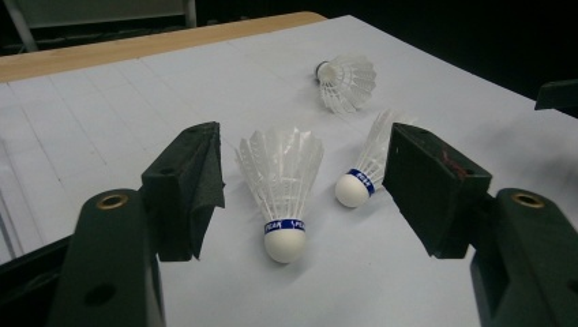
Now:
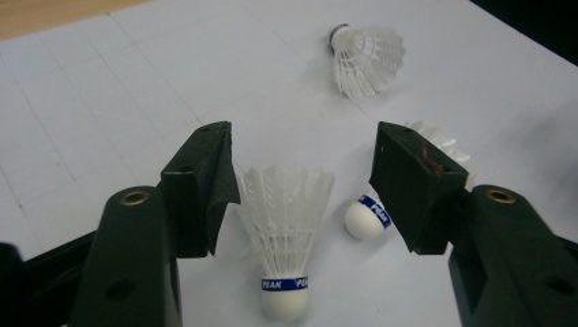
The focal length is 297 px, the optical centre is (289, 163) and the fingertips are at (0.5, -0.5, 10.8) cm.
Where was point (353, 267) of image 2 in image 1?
[346, 231]
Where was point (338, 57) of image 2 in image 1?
[323, 85]
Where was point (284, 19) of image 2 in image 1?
[278, 63]
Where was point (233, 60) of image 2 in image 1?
[237, 88]
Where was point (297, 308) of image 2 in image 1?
[296, 246]
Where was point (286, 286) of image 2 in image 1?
[286, 225]
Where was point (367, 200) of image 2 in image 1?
[353, 171]
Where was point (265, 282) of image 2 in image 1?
[267, 226]
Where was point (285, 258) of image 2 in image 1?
[284, 206]
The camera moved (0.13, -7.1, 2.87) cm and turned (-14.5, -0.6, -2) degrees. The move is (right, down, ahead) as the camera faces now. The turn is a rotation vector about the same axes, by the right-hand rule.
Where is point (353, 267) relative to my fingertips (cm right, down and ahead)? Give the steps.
Same point in image 1: (346, 231)
Lens distortion: small
Corrected for the turn = (346, 231) rotated by (14.5, 0.6, 2) degrees = (347, 157)
Shift in y = 157 - 267 = -110 px
Pixels from centre = 157 - 163 = -6 px
Depth = (focal length · move down - pixels from centre · move ahead) / shift = (297 · (-7.1) - (-6) · 2.87) / (-110) = (-2108.7 - (-17.22)) / (-110) = -2091.48 / (-110) = 19.0 cm
Right of the camera = (x - centre x) · depth / focal length = (353 - 289) · 19.0 / 297 = 4.1 cm
Down from the camera = (y - centre y) · depth / focal length = (267 - 163) · 19.0 / 297 = 6.7 cm
From the fingertips = (right, down, depth) - fingertips = (4.1, 6.7, 19.0) - (0.5, -0.5, 10.8) = (3.6, 7.2, 8.2) cm
Would closing now pinch that exact spot? no
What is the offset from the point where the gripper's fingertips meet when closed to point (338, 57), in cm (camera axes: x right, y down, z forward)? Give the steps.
Same point in image 1: (323, 85)
Lens distortion: small
Corrected for the turn = (323, 85) rotated by (14.5, 0.6, 2) degrees = (334, -2)
Shift in y = -2 - 57 = -59 px
Pixels from centre = -2 - 163 = -165 px
Depth = (focal length · move down - pixels from centre · move ahead) / shift = (297 · (-7.1) - (-165) · 2.87) / (-59) = (-2108.7 - (-473.55)) / (-59) = -1635.15 / (-59) = 27.7 cm
Right of the camera = (x - centre x) · depth / focal length = (338 - 289) · 27.7 / 297 = 4.6 cm
Down from the camera = (y - centre y) · depth / focal length = (57 - 163) · 27.7 / 297 = -9.9 cm
From the fingertips = (right, down, depth) - fingertips = (4.6, -9.9, 27.7) - (0.5, -0.5, 10.8) = (4.1, -9.4, 16.9) cm
Would closing now pinch that exact spot? no
